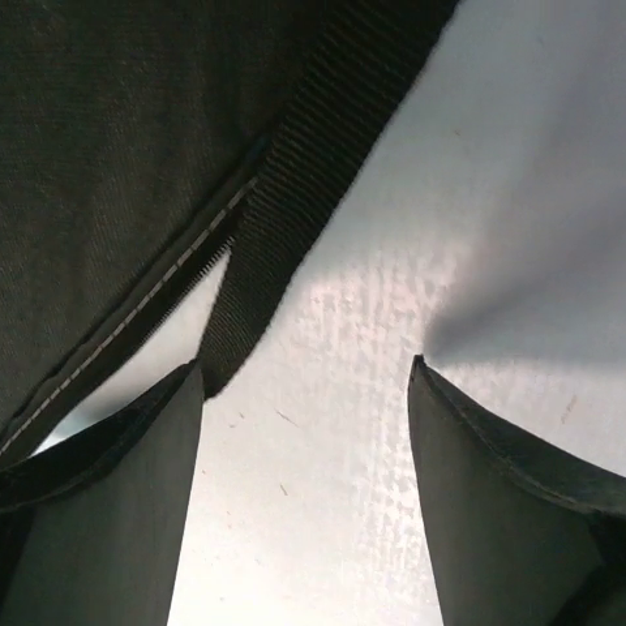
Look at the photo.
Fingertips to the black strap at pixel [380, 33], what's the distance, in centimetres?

Approximately 8 cm

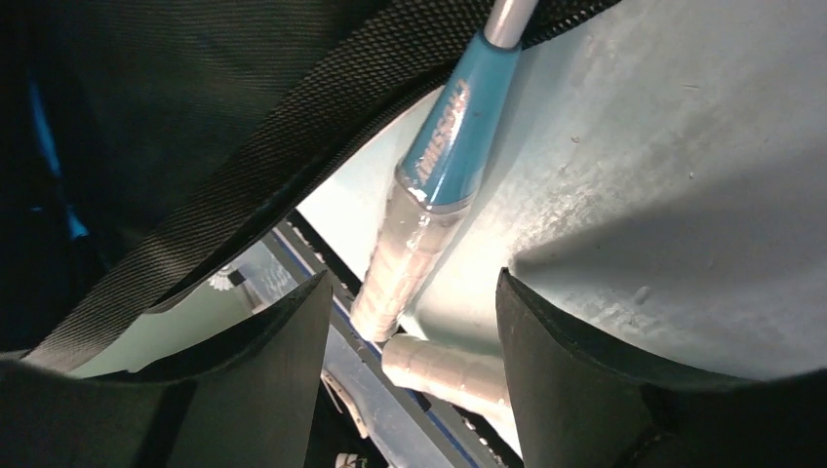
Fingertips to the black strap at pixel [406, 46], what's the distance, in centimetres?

Approximately 8 cm

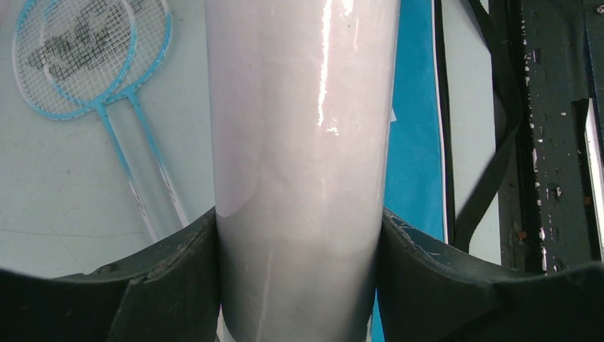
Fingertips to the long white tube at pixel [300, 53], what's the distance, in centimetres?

Approximately 8 cm

